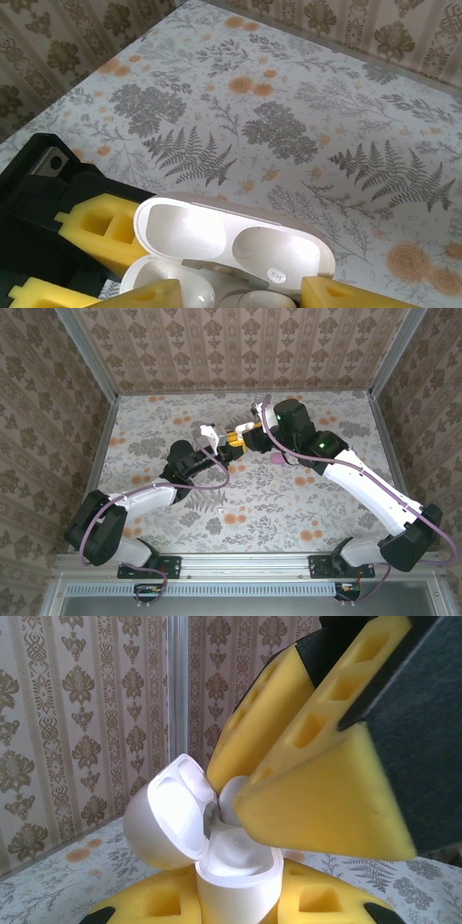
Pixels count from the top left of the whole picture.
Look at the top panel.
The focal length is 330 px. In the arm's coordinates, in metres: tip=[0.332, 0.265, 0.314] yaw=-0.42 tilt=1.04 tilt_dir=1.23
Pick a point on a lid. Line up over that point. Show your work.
Lid: at (235, 249)
Spot straight below the gripper: (241, 293)
Error right in the picture ≈ -0.001 m
Error up in the picture ≈ 0.010 m
Picture right, in the arm's axes = (cos(yaw), sin(yaw)) = (cos(-0.42), sin(-0.42)) = (0.913, -0.408)
Picture up, in the arm's axes = (-sin(yaw), cos(yaw)) = (0.408, 0.913)
Move = error right * picture right + error up * picture up = -0.001 * (0.913, -0.408) + 0.010 * (0.408, 0.913) = (0.003, 0.010) m
New position = tip + move = (0.332, 0.265) + (0.003, 0.010) = (0.335, 0.275) m
Distance to move = sqrt(0.003^2 + 0.010^2) = 0.010 m
Lined up already (within 0.02 m)? 0.010 < 0.02, so yes
